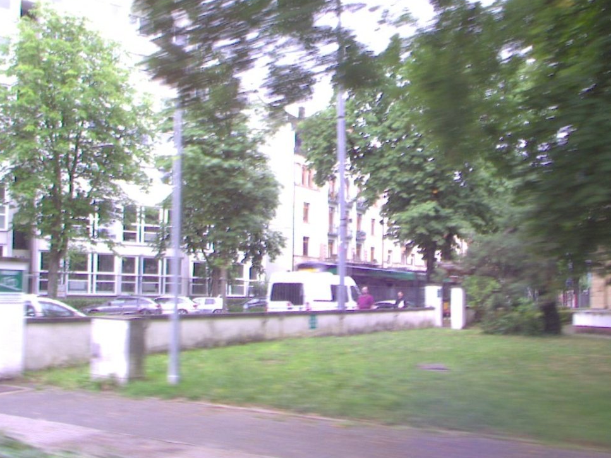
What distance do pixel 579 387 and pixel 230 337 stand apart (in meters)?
8.30

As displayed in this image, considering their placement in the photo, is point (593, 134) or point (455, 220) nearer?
point (593, 134)

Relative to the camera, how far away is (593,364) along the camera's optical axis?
38.2 ft

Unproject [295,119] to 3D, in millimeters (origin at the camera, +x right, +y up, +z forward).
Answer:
(-57, 690, 4140)

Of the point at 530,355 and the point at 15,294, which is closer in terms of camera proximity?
the point at 15,294

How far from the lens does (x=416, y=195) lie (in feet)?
99.7

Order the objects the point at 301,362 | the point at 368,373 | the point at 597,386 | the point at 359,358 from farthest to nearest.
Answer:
the point at 359,358
the point at 301,362
the point at 368,373
the point at 597,386

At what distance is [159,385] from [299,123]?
218 inches

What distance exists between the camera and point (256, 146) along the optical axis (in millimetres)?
20775

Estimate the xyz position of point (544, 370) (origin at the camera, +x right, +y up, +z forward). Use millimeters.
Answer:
(4181, -2369, 10450)

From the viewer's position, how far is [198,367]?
33.0 feet

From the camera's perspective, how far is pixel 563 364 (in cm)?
1166

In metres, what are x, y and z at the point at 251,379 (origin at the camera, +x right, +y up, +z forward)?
(-0.76, -2.07, 8.81)

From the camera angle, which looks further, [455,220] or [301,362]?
[455,220]

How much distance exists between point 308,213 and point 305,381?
187 ft

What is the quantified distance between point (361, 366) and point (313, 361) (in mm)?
1262

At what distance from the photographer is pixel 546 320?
19.6 meters

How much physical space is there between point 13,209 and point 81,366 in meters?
31.8

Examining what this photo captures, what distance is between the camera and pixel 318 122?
409 centimetres

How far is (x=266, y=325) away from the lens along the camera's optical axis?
15.5 meters

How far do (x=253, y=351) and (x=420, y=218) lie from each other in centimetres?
1782

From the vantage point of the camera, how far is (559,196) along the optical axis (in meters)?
9.32

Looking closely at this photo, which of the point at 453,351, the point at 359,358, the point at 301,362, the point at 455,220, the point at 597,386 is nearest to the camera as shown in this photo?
the point at 597,386
